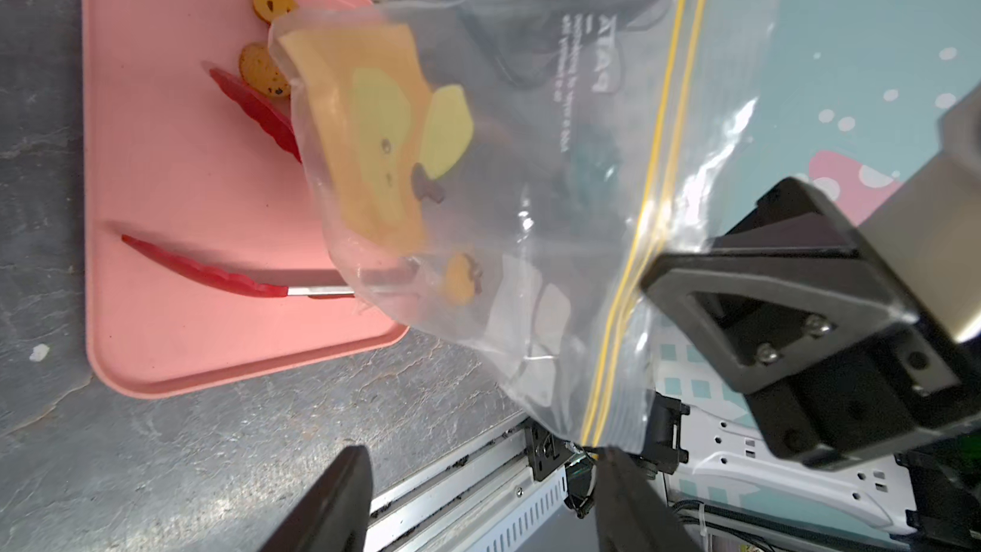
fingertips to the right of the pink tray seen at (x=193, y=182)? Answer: Yes
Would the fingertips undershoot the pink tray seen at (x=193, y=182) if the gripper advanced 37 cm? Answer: No
